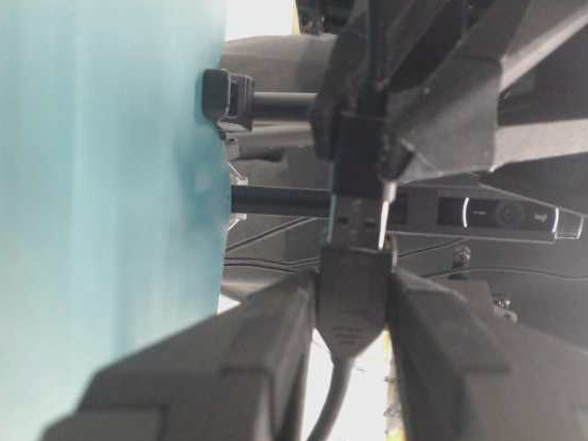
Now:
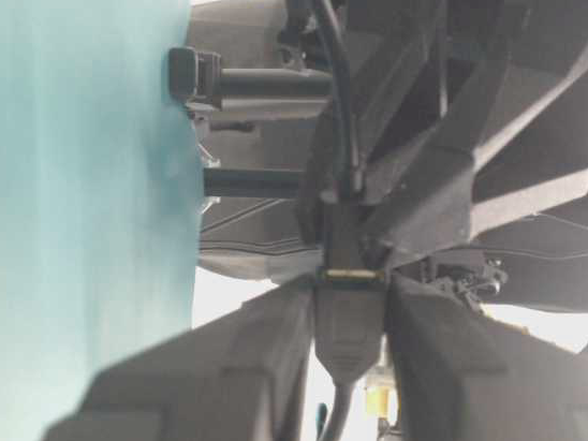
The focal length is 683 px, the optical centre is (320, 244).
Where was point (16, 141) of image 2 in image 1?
[58, 143]
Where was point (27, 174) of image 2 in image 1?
[66, 175]
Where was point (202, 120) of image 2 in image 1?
[232, 142]
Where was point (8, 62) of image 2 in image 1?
[54, 70]
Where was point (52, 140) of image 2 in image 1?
[90, 145]
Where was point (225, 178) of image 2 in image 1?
[252, 195]
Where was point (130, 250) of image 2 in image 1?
[158, 258]
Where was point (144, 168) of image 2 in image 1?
[175, 181]
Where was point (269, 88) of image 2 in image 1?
[298, 111]
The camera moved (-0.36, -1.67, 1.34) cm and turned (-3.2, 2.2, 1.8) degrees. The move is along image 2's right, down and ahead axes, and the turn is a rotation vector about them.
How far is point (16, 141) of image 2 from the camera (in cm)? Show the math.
Same point in image 1: (58, 143)
Lens distortion: small
Corrected for the turn = (58, 143) rotated by (3.2, -2.2, -1.8) degrees = (21, 111)
Disparity in y = 111 - 141 = -30 px
Pixels from centre = 111 - 244 = -133 px
Depth = (focal length * move down - pixels from centre * move ahead) / disparity = (683 * (-1.67) - (-133) * 1.34) / (-30) = (-1140.61 - (-178.22)) / (-30) = -962.39 / (-30) = 32.1 cm
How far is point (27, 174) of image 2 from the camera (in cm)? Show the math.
Same point in image 1: (66, 175)
Lens distortion: small
Corrected for the turn = (66, 175) rotated by (3.2, -2.2, -1.8) degrees = (31, 143)
Disparity in y = 143 - 174 = -31 px
Pixels from centre = 143 - 244 = -101 px
Depth = (focal length * move down - pixels from centre * move ahead) / disparity = (683 * (-1.67) - (-101) * 1.34) / (-31) = (-1140.61 - (-135.34)) / (-31) = -1005.27 / (-31) = 32.4 cm
